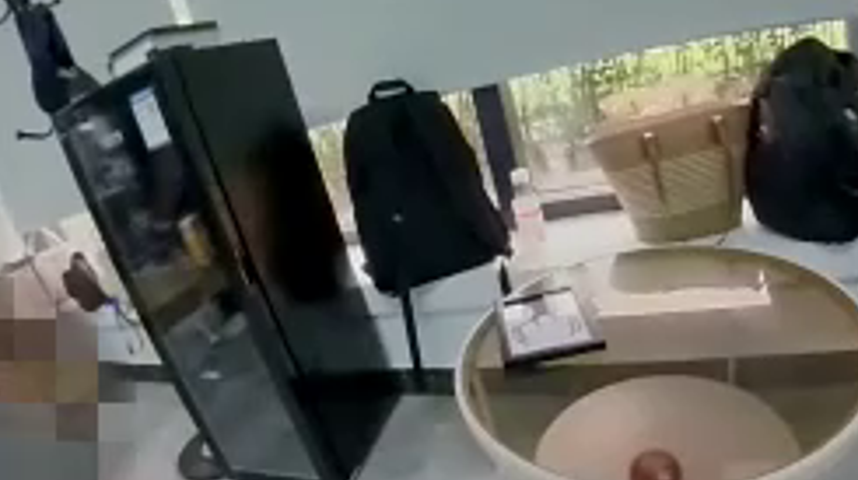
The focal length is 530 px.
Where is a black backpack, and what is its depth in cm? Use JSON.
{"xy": [429, 222], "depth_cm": 134.0}
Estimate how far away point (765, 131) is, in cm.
94.4
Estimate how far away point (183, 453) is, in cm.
167.3
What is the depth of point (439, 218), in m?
1.34
